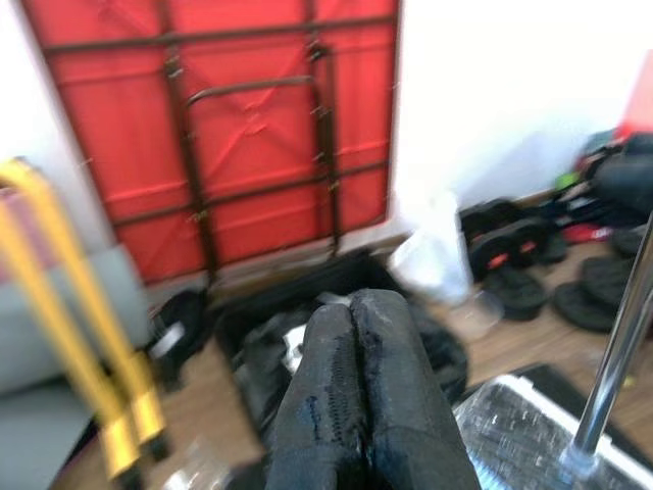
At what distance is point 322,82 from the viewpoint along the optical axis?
3.641ft

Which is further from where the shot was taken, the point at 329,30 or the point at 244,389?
the point at 329,30

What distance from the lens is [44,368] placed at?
911 millimetres

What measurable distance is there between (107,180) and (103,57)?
283mm

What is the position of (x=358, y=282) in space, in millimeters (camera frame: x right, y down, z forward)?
(75, 108, 1175)

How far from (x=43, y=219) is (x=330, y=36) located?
2.614 ft

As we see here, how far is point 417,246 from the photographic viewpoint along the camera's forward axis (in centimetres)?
140.9

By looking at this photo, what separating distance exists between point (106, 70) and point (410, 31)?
83.5cm

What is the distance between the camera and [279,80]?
1063 mm

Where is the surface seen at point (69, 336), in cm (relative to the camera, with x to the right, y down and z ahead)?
(-55.9, 19.6, 87.3)

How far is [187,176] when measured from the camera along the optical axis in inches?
40.69

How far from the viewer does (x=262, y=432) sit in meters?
0.825

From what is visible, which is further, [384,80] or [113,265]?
[384,80]

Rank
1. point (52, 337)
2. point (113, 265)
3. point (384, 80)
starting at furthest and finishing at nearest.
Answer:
point (384, 80)
point (113, 265)
point (52, 337)

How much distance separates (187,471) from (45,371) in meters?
0.391

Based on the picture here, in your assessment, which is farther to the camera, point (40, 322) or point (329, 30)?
point (329, 30)

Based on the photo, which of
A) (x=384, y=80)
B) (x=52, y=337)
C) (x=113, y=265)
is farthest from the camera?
(x=384, y=80)

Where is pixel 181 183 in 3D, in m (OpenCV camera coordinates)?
(-0.404, -0.163, 1.101)

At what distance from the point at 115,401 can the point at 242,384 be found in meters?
0.392

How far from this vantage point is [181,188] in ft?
3.632

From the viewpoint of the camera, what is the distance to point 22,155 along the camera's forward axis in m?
0.975

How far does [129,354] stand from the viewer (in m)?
1.020

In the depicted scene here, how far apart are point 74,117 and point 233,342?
626 mm
